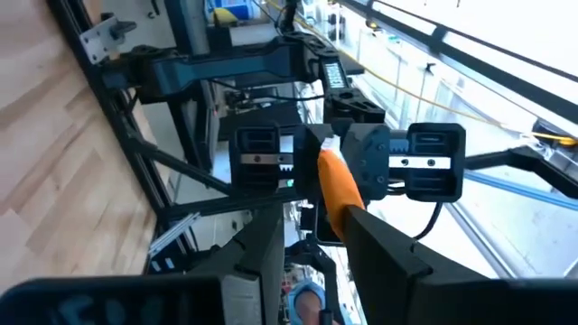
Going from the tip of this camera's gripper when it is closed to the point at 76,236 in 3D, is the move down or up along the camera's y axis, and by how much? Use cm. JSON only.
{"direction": "down", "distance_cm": 8.8}

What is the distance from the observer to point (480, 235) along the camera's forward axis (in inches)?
103.11

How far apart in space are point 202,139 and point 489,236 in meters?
2.69

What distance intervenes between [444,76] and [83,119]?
334.5 cm

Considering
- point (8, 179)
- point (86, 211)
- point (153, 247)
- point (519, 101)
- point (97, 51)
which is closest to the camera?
point (8, 179)

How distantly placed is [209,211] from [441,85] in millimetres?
3161

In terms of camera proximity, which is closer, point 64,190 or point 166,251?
point 64,190

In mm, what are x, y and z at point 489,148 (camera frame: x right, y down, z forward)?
(1684, -143, 2473)

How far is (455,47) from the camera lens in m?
1.73

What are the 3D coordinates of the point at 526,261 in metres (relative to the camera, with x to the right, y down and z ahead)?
(1.813, 0.743, 2.236)

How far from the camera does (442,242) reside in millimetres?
3061

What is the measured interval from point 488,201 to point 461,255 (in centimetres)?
59.2

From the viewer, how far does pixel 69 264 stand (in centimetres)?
41.2

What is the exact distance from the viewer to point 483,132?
2540mm

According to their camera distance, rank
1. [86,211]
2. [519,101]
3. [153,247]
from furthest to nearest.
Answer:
[519,101], [153,247], [86,211]

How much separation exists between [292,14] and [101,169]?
0.78 metres

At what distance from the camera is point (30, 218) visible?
14.19 inches

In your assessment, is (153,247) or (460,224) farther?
(460,224)

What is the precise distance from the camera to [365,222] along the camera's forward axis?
88mm

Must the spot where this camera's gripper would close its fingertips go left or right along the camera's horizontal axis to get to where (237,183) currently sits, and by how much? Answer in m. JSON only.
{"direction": "left", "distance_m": 0.058}

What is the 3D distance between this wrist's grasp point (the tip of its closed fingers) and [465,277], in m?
0.06

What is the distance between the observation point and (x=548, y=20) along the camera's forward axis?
6.343 feet

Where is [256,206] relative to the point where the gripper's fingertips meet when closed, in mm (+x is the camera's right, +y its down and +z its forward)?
(-96, 82, 614)

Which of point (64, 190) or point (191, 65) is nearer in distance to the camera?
point (64, 190)

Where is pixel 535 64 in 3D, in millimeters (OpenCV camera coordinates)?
(1045, -432, 1241)

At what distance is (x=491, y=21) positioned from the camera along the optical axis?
2.37 m

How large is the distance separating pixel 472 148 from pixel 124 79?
114.54 inches
